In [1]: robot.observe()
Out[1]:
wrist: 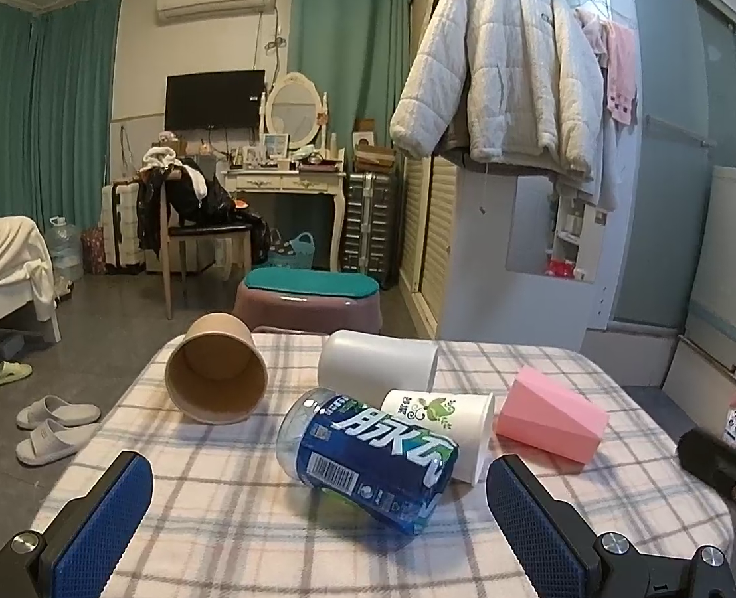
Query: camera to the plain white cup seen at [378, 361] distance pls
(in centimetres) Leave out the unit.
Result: 35.2
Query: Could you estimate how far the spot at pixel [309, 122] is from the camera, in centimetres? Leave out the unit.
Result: 256.0
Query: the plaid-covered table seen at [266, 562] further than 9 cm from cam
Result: Yes.
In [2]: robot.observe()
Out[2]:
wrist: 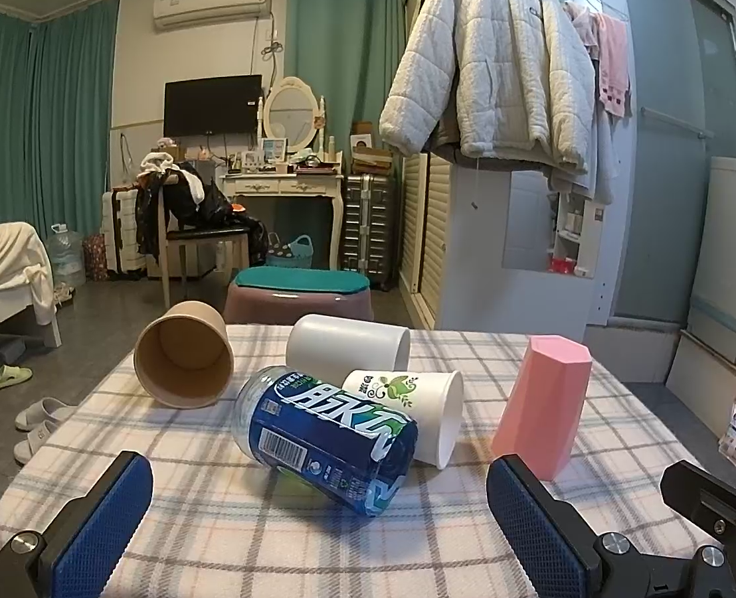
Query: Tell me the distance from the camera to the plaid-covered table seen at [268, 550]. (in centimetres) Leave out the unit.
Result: 19.5
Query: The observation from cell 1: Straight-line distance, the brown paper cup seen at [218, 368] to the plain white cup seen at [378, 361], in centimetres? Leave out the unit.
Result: 16.6
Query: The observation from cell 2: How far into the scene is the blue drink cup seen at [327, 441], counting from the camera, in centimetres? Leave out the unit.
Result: 21.9
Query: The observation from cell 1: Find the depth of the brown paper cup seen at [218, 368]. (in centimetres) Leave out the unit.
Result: 39.1
